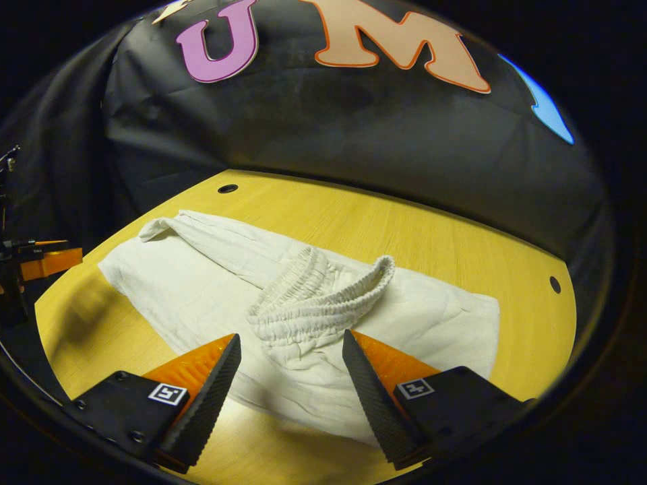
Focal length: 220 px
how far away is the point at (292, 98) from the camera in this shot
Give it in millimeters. 390
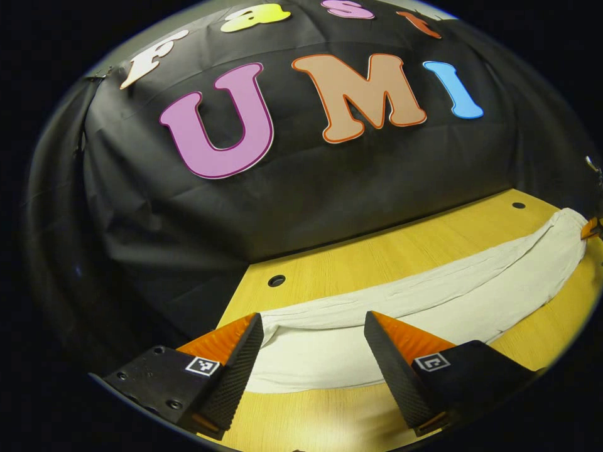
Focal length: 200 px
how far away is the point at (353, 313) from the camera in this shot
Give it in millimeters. 330
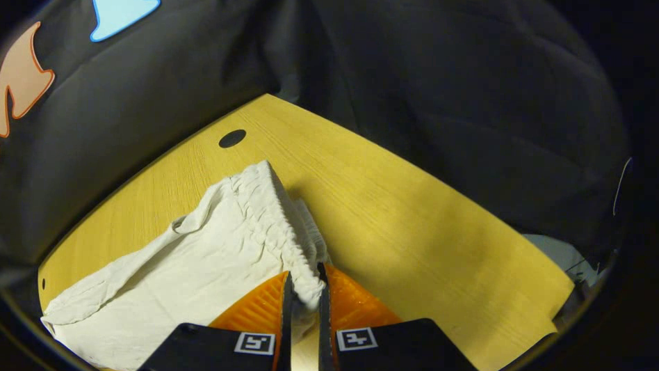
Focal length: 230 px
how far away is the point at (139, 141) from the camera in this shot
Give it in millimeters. 353
